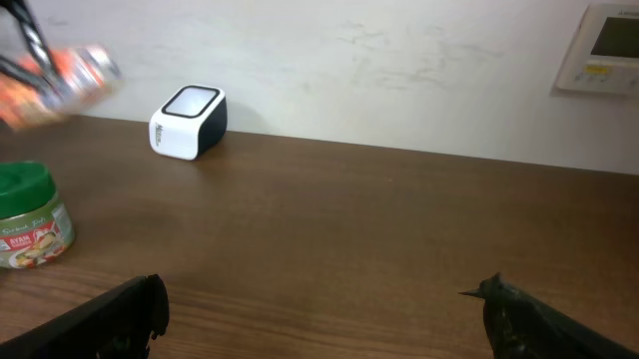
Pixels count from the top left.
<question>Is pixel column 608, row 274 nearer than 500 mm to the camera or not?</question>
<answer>Yes.</answer>
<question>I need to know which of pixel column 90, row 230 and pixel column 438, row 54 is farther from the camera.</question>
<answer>Pixel column 438, row 54.</answer>
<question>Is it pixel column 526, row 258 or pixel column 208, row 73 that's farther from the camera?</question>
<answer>Pixel column 208, row 73.</answer>
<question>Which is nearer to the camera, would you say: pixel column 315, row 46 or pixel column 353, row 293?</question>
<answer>Pixel column 353, row 293.</answer>
